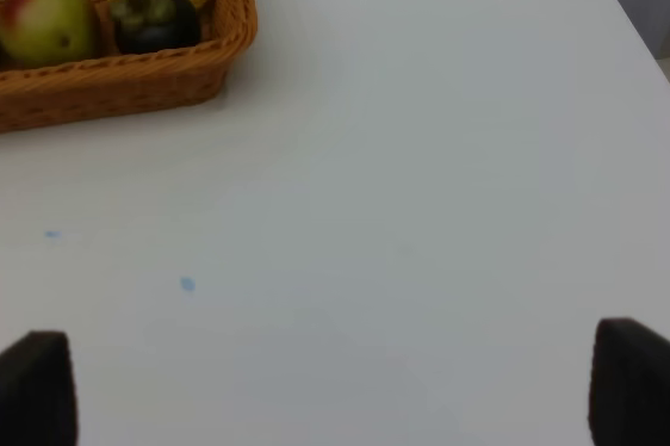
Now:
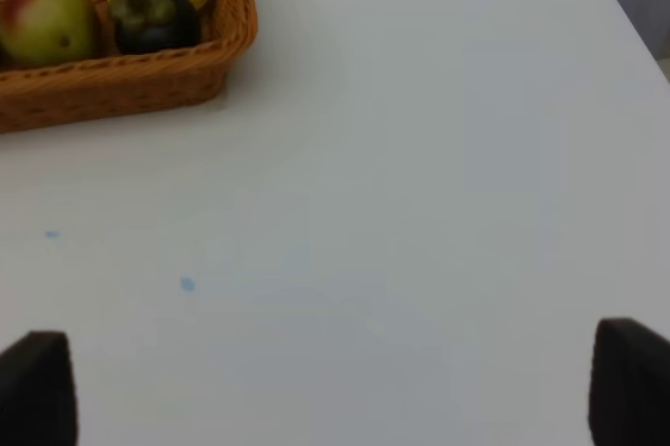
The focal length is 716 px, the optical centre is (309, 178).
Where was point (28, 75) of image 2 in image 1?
[27, 75]
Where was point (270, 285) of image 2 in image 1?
[269, 285]
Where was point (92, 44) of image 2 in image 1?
[92, 44]
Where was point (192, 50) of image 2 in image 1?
[192, 50]
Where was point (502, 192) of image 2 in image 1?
[502, 192]
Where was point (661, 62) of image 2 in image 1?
[661, 62]
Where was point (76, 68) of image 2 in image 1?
[76, 68]
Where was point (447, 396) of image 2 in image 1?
[446, 397]
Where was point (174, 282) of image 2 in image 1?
[173, 282]
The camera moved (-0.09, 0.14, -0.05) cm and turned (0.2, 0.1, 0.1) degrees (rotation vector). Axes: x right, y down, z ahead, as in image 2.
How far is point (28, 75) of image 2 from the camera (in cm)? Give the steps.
In image 1: (27, 75)
Lens distortion: small
With the camera's turn undone = (27, 75) rotated by (-0.2, -0.1, -0.1) degrees = (26, 78)
Disparity in y = 78 - 75 = 3 px, too small to triangulate
Depth by eye ≈ 49.0 cm
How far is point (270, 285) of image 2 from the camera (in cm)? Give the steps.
In image 1: (269, 285)
Lens distortion: small
With the camera's turn undone = (269, 285) rotated by (-0.2, -0.1, -0.1) degrees = (268, 288)
Disparity in y = 288 - 285 = 3 px, too small to triangulate
Depth by eye ≈ 43.5 cm
